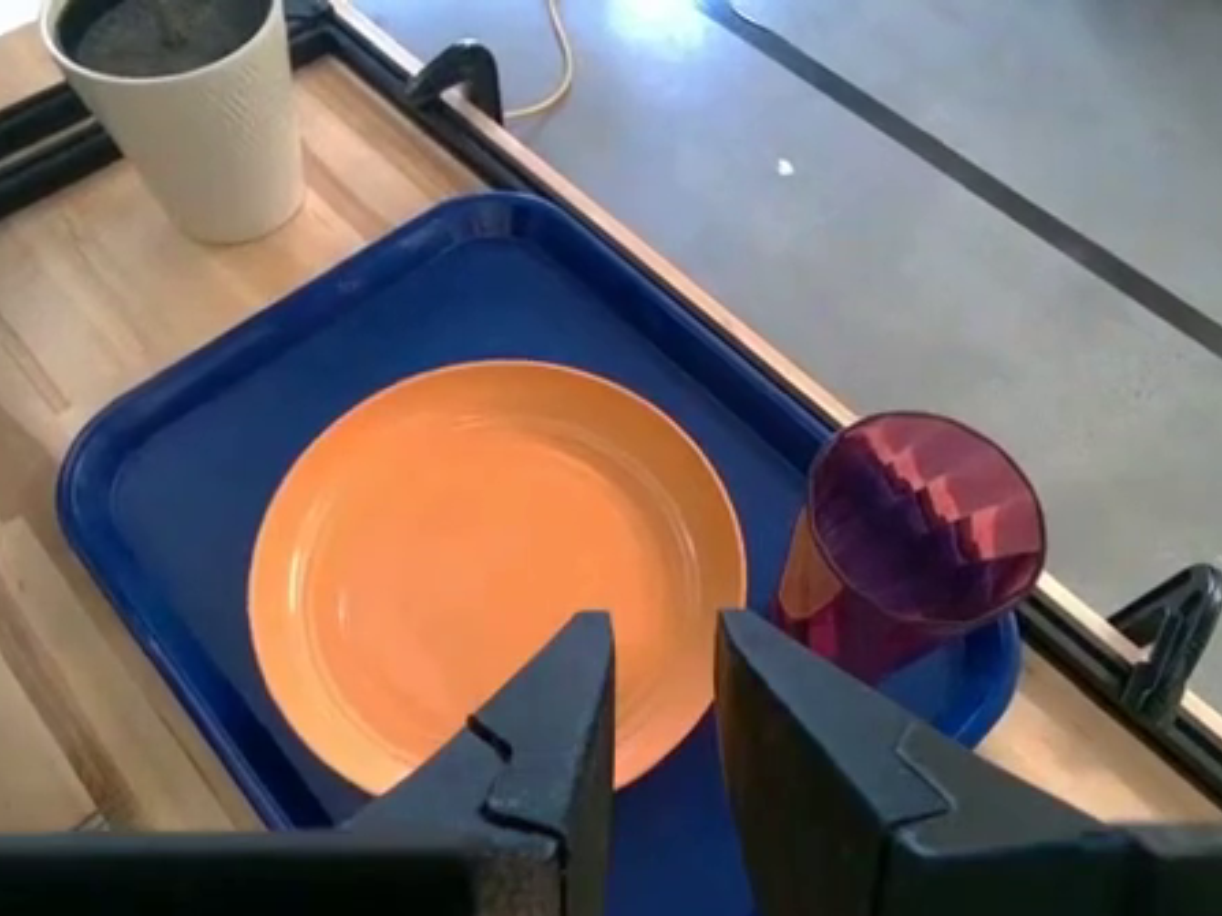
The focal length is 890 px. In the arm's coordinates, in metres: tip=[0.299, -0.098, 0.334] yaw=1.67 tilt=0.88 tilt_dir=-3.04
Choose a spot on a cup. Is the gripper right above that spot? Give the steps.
Cup: pixel (914, 561)
Going straight down, the gripper lands at: (618, 909)
Error right in the picture ≈ 0.108 m
Error up in the picture ≈ 0.104 m
Picture right, in the arm's axes = (cos(yaw), sin(yaw)) = (cos(1.67), sin(1.67)) = (-0.099, 0.995)
Picture up, in the arm's axes = (-sin(yaw), cos(yaw)) = (-0.995, -0.099)
Move = error right * picture right + error up * picture up = 0.108 * (-0.099, 0.995) + 0.104 * (-0.995, -0.099) = (-0.114, 0.097) m
Target = tip + move = (0.299, -0.098) + (-0.114, 0.097) = (0.185, -0.001) m
Length of the move = sqrt((-0.114)^2 + 0.097^2) = 0.150 m
Lined up (within 0.02 m)? 0.150 >= 0.02, so no
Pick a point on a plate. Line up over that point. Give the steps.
Plate: pixel (501, 504)
Going straight down, the gripper lands at: (618, 909)
Error right in the picture ≈ -0.062 m
Error up in the picture ≈ 0.207 m
Picture right, in the arm's axes = (cos(yaw), sin(yaw)) = (cos(1.67), sin(1.67)) = (-0.099, 0.995)
Picture up, in the arm's axes = (-sin(yaw), cos(yaw)) = (-0.995, -0.099)
Move = error right * picture right + error up * picture up = -0.062 * (-0.099, 0.995) + 0.207 * (-0.995, -0.099) = (-0.200, -0.082) m
Target = tip + move = (0.299, -0.098) + (-0.200, -0.082) = (0.099, -0.180) m
Length of the move = sqrt((-0.200)^2 + (-0.082)^2) = 0.216 m
Lined up before the move (within 0.02 m)? 0.216 >= 0.02, so no
